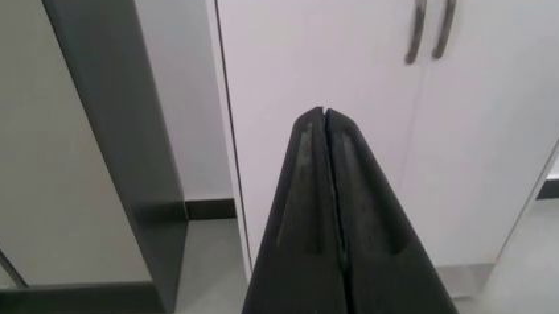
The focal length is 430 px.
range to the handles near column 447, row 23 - 46.7 cm
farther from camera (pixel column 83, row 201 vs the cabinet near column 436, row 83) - pixel column 83, row 201
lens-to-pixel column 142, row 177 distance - 72.5 cm
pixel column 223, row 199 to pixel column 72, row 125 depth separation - 45.6 cm
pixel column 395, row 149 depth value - 60.3 cm
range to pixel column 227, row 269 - 94.1 cm
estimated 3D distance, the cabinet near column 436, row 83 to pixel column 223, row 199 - 60.9 cm
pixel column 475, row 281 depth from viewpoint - 86.6 cm
